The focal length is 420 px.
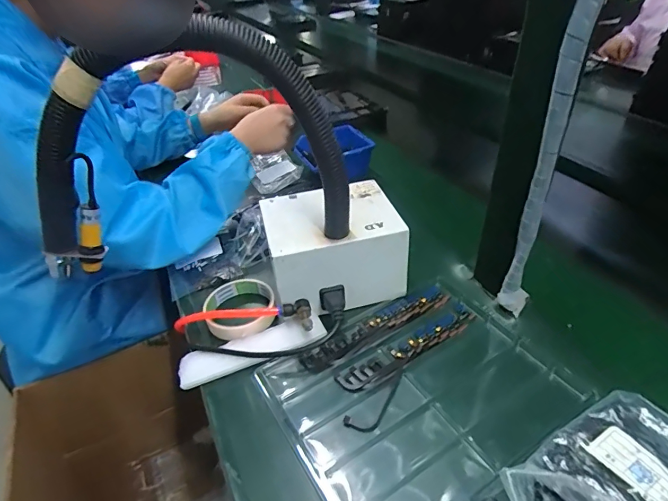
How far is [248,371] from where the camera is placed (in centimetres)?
45.6

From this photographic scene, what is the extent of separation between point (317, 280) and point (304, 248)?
0.154 feet

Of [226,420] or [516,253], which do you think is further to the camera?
[516,253]

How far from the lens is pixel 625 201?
0.93 meters

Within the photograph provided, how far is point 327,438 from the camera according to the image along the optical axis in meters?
0.39

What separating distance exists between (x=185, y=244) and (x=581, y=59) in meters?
0.51

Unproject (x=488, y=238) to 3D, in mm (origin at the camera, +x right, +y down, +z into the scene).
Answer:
(180, -14, 494)

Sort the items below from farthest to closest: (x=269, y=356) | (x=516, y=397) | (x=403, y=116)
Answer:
1. (x=403, y=116)
2. (x=269, y=356)
3. (x=516, y=397)

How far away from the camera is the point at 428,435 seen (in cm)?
38.4

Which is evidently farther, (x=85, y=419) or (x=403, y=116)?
(x=403, y=116)

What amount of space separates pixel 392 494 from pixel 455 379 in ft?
0.43

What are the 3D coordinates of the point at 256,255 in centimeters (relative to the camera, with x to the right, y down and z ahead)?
(-11.3, 0.7, 61.2)

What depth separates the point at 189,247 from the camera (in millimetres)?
607

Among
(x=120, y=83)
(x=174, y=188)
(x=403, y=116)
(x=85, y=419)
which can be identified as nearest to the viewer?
(x=174, y=188)

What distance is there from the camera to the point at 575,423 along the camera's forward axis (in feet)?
1.25

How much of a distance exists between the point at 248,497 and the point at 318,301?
212mm

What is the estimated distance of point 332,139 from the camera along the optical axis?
405 mm

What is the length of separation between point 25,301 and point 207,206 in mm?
310

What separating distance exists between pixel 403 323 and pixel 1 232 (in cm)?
56.6

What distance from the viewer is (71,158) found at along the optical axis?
1.233 feet

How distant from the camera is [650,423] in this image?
0.37 meters

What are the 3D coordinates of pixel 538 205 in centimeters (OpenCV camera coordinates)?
(20.7, -4.5, 42.6)

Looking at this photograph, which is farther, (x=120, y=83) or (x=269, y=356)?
(x=120, y=83)
